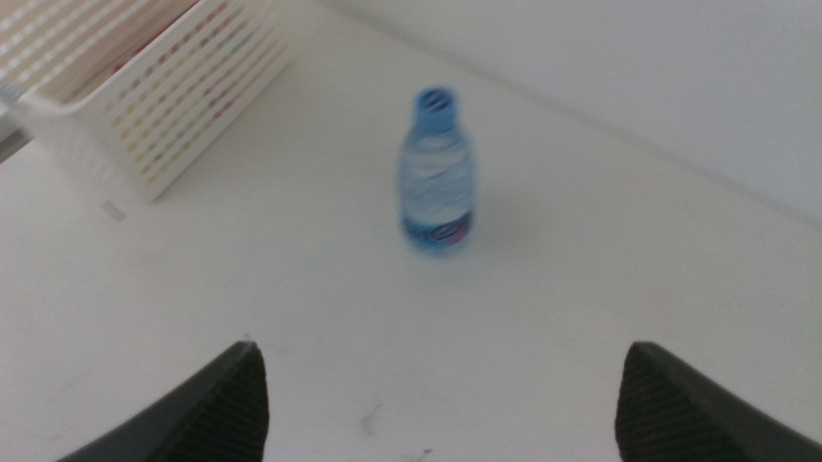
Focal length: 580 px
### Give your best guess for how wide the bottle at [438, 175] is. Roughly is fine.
6 cm.

